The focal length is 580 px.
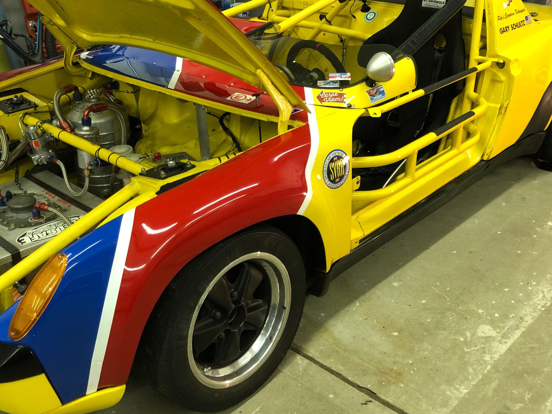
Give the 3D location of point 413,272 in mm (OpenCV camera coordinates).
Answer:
(666, 318, 2757)

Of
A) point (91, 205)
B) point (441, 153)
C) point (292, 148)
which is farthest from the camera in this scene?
point (441, 153)

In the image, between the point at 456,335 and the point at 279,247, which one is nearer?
the point at 279,247

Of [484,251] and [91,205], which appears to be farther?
[484,251]

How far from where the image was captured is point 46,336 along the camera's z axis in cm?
151

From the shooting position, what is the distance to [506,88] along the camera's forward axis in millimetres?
2773

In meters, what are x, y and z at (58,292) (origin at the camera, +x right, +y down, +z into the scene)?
(-0.56, 0.22, 1.51)

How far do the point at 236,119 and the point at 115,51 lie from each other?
2.14ft

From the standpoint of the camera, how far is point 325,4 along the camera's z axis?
7.95 ft

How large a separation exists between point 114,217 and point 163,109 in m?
1.02

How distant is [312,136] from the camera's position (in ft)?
6.41

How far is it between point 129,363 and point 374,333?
1.10 meters

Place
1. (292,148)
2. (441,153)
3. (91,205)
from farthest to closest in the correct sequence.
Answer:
(441,153) → (91,205) → (292,148)

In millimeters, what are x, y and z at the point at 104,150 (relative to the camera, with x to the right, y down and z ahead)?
(-615, -202, 2108)

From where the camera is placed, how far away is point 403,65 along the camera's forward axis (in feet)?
7.26

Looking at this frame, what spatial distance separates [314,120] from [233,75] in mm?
319

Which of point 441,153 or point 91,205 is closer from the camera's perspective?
point 91,205

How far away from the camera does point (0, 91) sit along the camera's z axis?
273 cm

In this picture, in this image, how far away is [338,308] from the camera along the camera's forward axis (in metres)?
2.54

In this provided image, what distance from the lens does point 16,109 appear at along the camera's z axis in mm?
2581

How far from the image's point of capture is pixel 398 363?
222 cm

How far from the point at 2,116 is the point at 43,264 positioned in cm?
105

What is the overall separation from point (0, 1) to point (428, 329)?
4826mm
